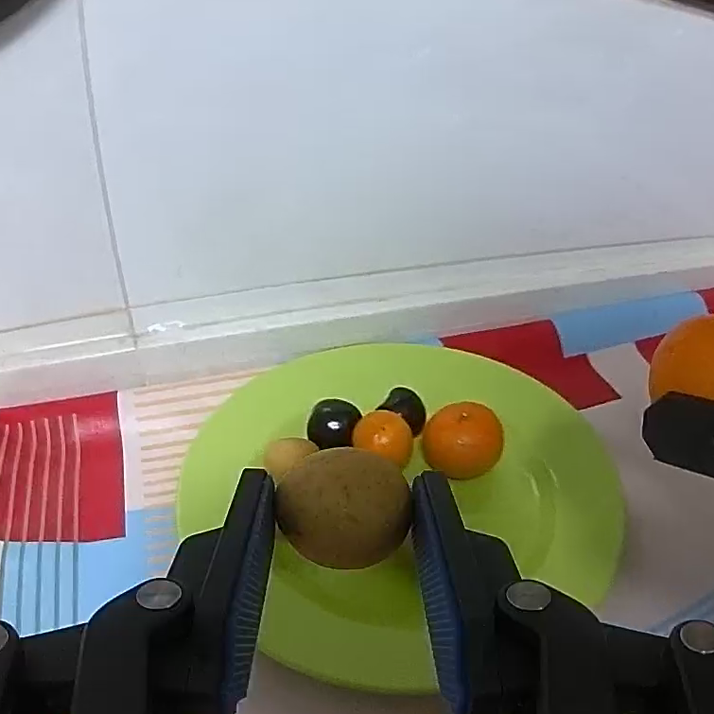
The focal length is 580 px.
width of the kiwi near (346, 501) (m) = 0.027
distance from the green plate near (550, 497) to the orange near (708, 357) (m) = 0.167
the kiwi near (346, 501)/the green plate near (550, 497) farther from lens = green plate
